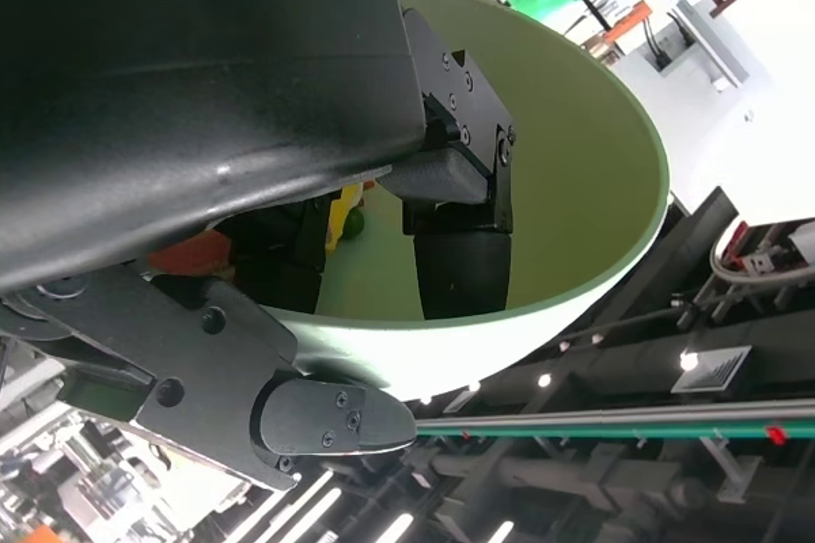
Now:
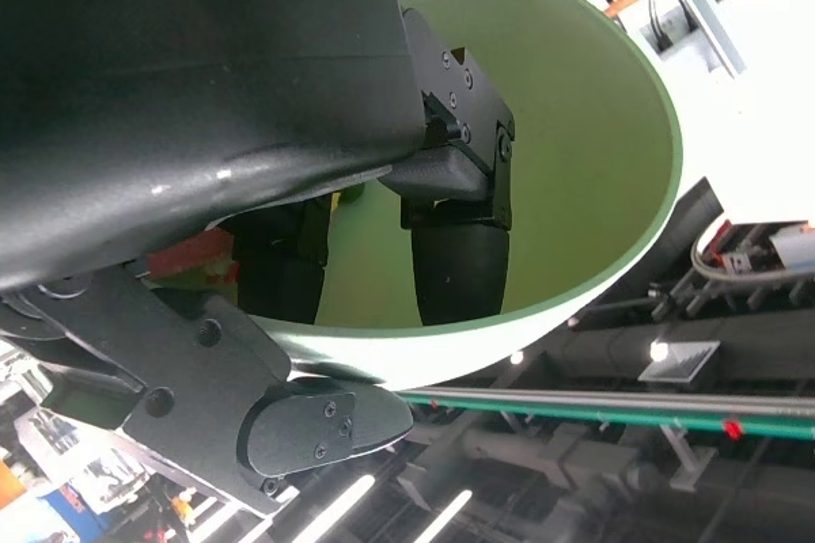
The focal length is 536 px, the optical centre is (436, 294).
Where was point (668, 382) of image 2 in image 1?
[703, 391]
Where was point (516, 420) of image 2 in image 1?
[551, 444]
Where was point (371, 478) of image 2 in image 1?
[409, 516]
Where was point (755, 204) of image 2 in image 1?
[771, 205]
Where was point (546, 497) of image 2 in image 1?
[590, 522]
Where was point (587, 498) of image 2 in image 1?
[633, 520]
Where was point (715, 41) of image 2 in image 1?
[714, 54]
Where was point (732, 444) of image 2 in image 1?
[778, 451]
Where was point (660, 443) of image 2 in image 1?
[702, 455]
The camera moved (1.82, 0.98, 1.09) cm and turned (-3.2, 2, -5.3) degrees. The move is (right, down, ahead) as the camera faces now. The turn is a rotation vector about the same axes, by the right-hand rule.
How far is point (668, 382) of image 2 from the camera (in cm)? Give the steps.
Same point in image 1: (703, 391)
Lens distortion: small
With the camera's turn undone = (703, 391) rotated by (3.2, -2, 5.3) degrees = (669, 382)
Disparity in x = 669 - 668 = 1 px, too small to triangulate
Estimated depth ≈ 421.1 cm
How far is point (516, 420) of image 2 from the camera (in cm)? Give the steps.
Same point in image 1: (551, 444)
Lens distortion: small
With the camera's turn undone = (551, 444) rotated by (3.2, -2, 5.3) degrees = (517, 420)
Disparity in x = 517 - 516 = 1 px, too small to triangulate
Estimated depth ≈ 535.0 cm
